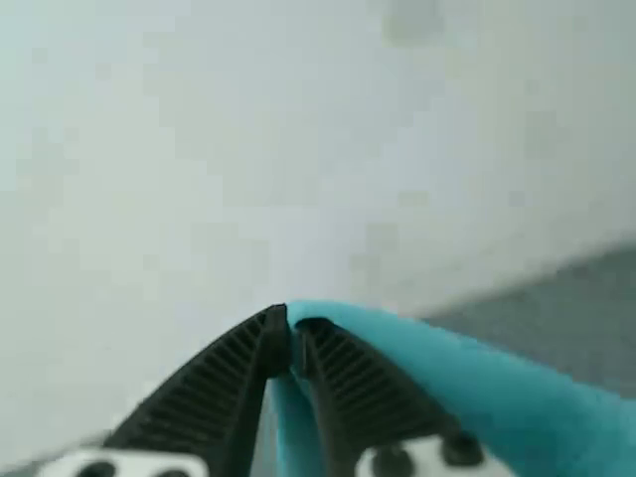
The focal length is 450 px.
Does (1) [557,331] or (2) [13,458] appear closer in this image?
(1) [557,331]

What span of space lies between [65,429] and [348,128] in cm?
52.2

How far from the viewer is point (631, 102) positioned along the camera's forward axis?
51.7cm

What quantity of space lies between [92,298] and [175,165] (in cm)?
18.8

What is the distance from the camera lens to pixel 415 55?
477 mm

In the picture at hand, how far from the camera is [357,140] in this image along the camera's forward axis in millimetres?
491

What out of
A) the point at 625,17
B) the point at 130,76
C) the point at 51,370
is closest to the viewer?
the point at 130,76

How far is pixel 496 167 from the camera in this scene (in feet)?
1.750

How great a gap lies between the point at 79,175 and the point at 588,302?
0.595 metres

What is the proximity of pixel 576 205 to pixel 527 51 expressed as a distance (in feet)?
0.667

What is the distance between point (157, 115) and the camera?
0.449m

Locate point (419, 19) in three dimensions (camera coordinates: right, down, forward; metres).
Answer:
(0.107, -0.227, 0.466)

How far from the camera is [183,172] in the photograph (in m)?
0.472

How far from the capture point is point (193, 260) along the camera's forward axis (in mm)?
520

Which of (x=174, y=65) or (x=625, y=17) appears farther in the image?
(x=625, y=17)

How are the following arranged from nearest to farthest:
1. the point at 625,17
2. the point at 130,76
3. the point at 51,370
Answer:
the point at 130,76
the point at 625,17
the point at 51,370

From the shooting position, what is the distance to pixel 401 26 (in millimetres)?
466

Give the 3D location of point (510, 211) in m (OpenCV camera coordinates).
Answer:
(0.240, -0.035, 0.557)

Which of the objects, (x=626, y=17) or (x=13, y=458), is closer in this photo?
(x=626, y=17)

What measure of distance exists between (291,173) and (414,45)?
0.186 metres

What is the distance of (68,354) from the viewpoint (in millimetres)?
540

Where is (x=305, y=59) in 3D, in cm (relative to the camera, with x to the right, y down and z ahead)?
(-1.1, -18.4, 45.9)

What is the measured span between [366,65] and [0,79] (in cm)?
35.8
